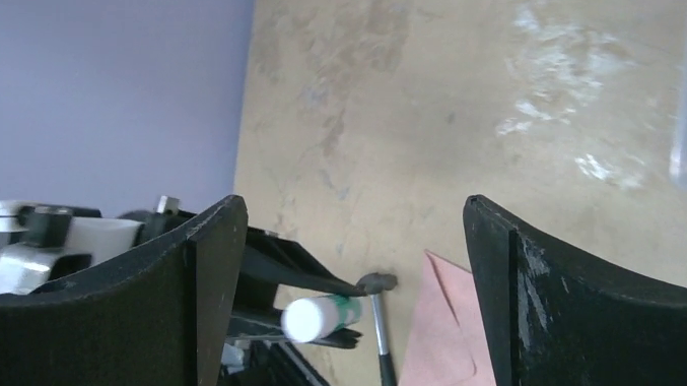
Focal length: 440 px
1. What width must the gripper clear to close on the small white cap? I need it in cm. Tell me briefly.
Looks like 2.0 cm.
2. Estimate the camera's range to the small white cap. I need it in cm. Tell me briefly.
It's about 20.8 cm away.
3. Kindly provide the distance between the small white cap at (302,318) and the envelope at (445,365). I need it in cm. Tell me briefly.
Just about 26.9 cm.
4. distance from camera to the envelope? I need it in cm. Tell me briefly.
42.0 cm, roughly.
